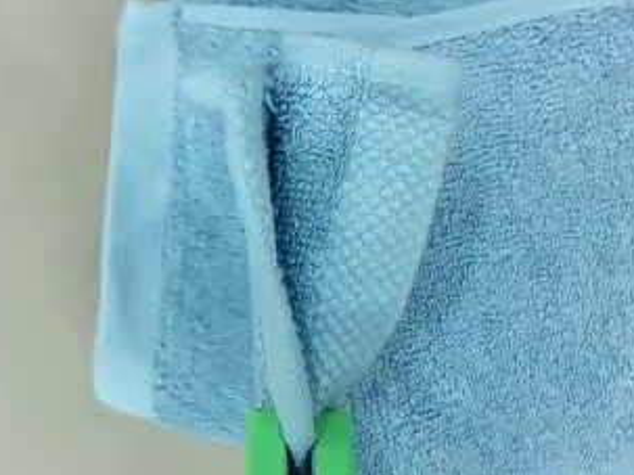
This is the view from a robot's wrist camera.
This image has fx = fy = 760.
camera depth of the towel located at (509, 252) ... 22 cm
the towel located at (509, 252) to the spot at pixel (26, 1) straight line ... 18 cm
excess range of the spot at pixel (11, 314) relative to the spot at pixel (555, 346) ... 4 cm
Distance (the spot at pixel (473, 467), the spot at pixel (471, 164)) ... 10 cm
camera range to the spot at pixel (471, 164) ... 22 cm
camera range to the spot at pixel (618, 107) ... 21 cm
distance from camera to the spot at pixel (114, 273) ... 25 cm
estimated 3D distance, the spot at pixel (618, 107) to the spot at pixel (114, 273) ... 17 cm
